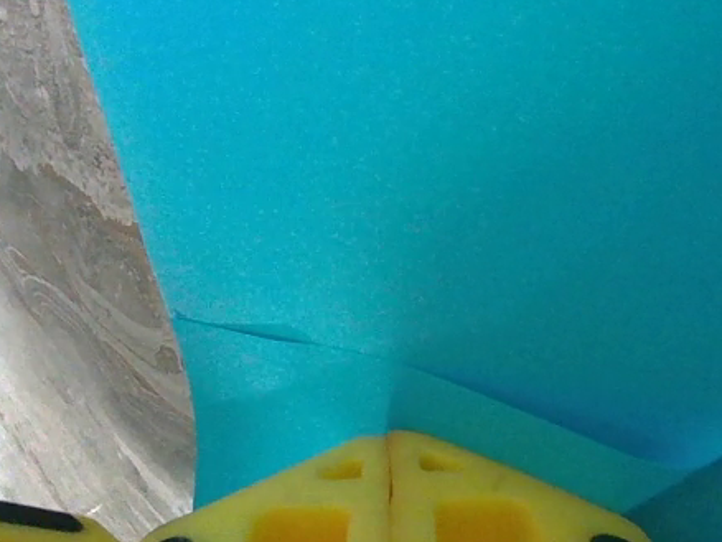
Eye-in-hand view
(1) Report the depth difference of point (124, 514) with respect to point (487, 488). [inches] Reply in plain English.
Solution: That's about 4.7 inches.
(2) Report the depth difference of point (157, 294) with respect to point (375, 94). [inches] Reply in plain English.
Solution: That's about 2.2 inches.
(3) I'd like the distance from the camera to point (549, 106). [inches] Reply in plain English.
Solution: About 2.3 inches.
(4) How far back from the lens is point (506, 109) (inches)? Reply in plain English.
Solution: Estimated at 2.5 inches.
(5) What is the depth value of point (407, 219) (inches)? Reply in plain English.
Solution: 3.0 inches from the camera.
(6) Estimate how far point (124, 514) lies from point (407, 219) in the physical scene. [inches] Reply in plain English.
Solution: Around 6.3 inches, point to point.
